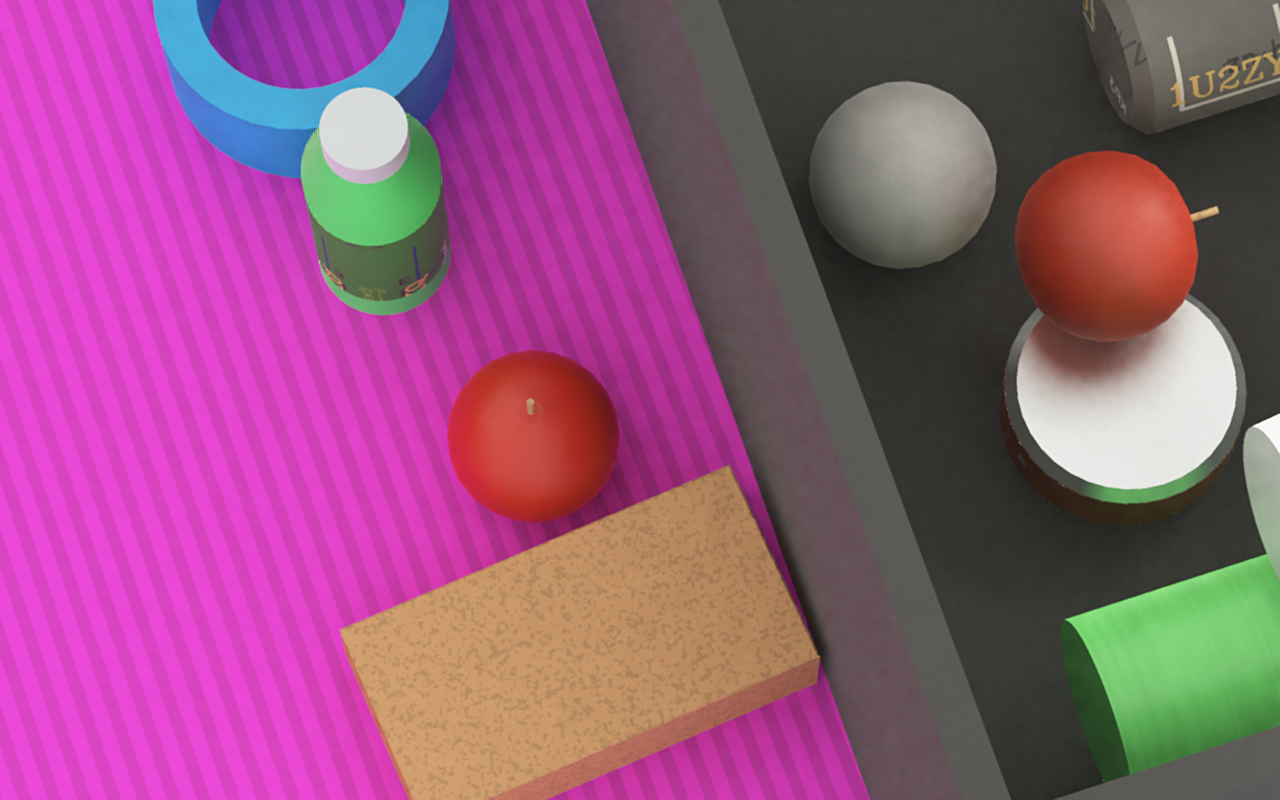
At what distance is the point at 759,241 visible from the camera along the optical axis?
4.569ft

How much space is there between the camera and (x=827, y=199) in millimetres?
1580

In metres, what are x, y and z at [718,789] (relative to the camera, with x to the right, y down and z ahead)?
(0.027, 0.136, 1.562)

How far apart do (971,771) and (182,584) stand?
0.364 metres

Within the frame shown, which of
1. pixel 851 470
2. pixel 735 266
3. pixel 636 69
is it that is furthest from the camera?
pixel 636 69

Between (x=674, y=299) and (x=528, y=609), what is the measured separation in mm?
142

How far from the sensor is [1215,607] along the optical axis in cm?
147.4

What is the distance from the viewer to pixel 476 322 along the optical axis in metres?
1.617

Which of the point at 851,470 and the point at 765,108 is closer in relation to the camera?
the point at 851,470

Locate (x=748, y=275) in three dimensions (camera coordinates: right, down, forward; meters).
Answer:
(0.035, -0.040, 1.444)

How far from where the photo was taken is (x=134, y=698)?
5.162ft

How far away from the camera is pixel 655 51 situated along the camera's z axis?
4.921ft

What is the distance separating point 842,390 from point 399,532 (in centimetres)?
26.7

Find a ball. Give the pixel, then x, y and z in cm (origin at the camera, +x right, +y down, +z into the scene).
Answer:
[902,175], at (9.2, -7.9, 156.3)

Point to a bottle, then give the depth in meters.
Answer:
[376,203], 1.530 meters

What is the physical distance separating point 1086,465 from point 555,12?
0.269m

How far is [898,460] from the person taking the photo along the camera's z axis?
1.597 m

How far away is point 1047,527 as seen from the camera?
1.588 meters
